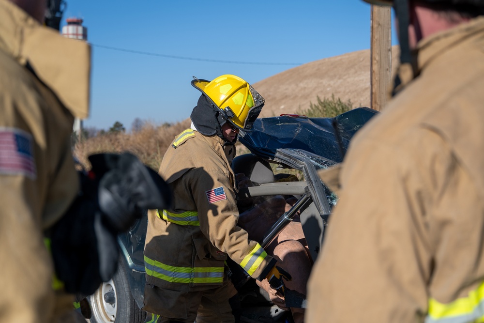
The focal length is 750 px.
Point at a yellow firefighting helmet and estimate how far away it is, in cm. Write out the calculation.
Pixel: (233, 99)
Edges: (193, 77), (257, 116)
Span in pixels = sqrt((257 - 193)^2 + (116 - 77)^2) = 75 px
True span ≈ 37.6 cm
Distance from the camera = focal length * true span / span in pixels = 750 * 37.6 / 75 = 376.0 cm
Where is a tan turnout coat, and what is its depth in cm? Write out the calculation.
Pixel: (198, 219)
Edges: (197, 288), (201, 134)
Span in pixels = sqrt((201 - 197)^2 + (288 - 134)^2) = 154 px
True span ≈ 72.7 cm
Distance from the camera = focal length * true span / span in pixels = 750 * 72.7 / 154 = 354.1 cm
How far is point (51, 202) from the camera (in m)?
2.259
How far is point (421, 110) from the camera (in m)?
2.150
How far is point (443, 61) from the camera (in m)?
2.208
